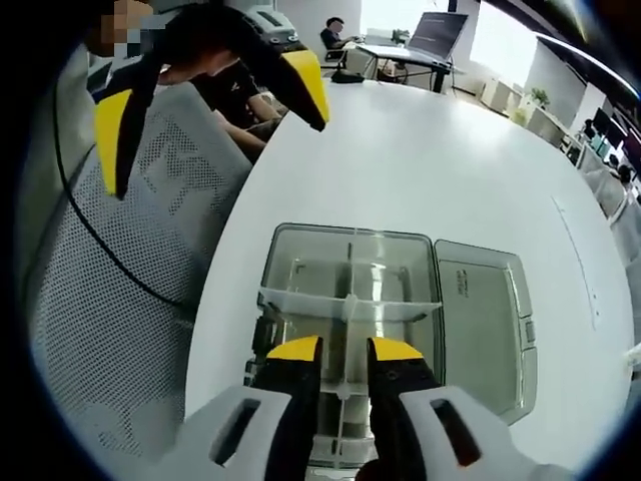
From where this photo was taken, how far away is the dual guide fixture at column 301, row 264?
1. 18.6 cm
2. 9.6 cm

1. 18.6 cm

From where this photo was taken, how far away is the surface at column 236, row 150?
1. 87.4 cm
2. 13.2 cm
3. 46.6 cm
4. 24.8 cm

4. 24.8 cm

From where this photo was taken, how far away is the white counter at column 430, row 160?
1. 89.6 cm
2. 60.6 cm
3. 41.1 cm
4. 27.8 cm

4. 27.8 cm

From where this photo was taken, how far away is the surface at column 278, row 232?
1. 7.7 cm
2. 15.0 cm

2. 15.0 cm

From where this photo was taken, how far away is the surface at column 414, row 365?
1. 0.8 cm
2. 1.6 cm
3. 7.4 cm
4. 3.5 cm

3. 7.4 cm

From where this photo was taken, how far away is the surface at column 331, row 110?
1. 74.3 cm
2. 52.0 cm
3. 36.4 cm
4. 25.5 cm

3. 36.4 cm

